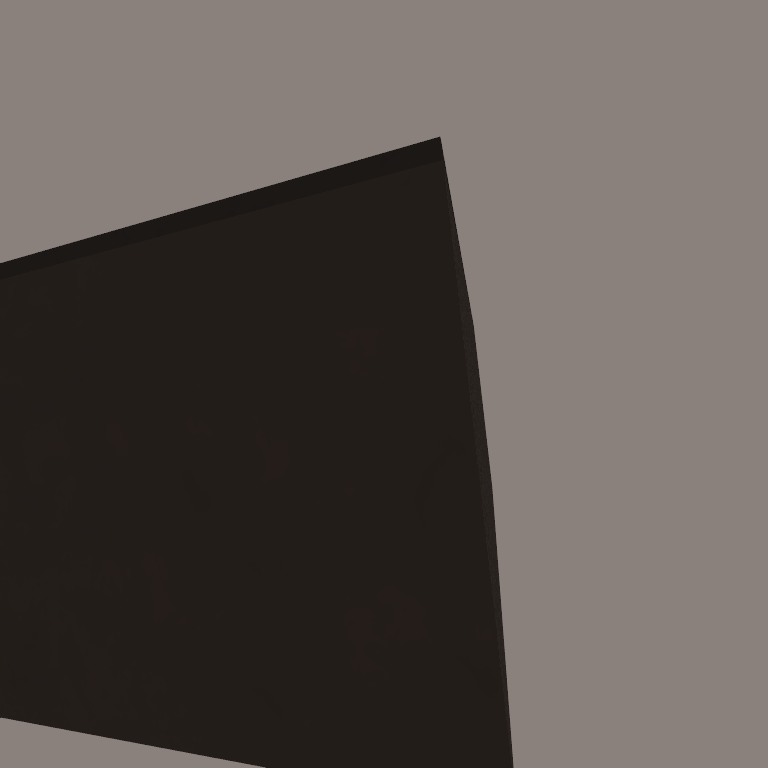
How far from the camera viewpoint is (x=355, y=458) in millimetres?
1600

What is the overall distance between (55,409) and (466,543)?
233.4 cm

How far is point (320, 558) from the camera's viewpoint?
1.639 metres

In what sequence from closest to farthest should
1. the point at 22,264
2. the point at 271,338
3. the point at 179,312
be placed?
1. the point at 271,338
2. the point at 179,312
3. the point at 22,264

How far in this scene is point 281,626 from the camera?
5.533 ft

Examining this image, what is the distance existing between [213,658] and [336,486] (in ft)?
3.574

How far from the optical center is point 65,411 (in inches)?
81.14

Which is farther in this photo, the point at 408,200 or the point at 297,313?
the point at 297,313

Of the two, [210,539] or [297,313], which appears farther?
[210,539]

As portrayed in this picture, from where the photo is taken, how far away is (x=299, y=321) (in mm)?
1679

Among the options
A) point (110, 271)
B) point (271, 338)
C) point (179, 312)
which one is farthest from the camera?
point (110, 271)

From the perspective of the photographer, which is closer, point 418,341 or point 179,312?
point 418,341

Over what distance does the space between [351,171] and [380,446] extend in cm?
121.5

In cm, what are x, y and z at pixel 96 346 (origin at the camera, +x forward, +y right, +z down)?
(200.5, -157.4, -20.5)

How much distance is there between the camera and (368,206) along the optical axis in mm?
1597

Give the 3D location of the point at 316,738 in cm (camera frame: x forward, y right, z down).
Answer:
(163.4, -30.1, 158.1)

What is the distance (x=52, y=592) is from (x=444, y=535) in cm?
227.0

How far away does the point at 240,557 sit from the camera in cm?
174.8

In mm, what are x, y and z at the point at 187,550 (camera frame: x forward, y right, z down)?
(1830, -982, 832)

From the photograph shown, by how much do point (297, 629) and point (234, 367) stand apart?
1.244 m

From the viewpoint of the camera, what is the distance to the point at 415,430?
153.1 centimetres

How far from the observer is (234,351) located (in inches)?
69.68

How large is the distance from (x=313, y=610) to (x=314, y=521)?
39.8 cm
